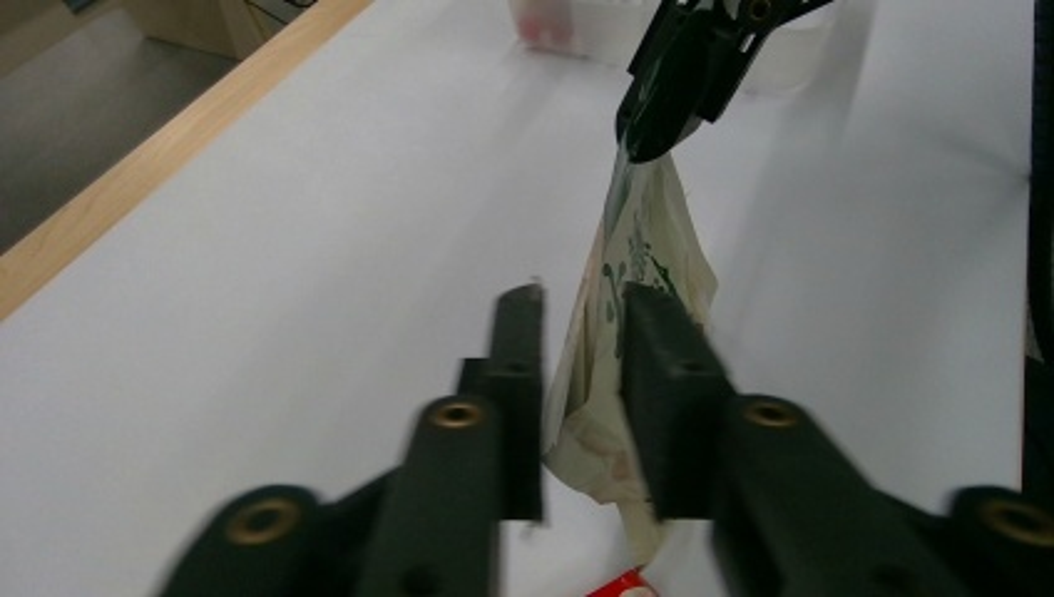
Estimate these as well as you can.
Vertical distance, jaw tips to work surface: 13.7 cm
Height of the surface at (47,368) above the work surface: 0.0 cm
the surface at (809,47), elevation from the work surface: 3.4 cm
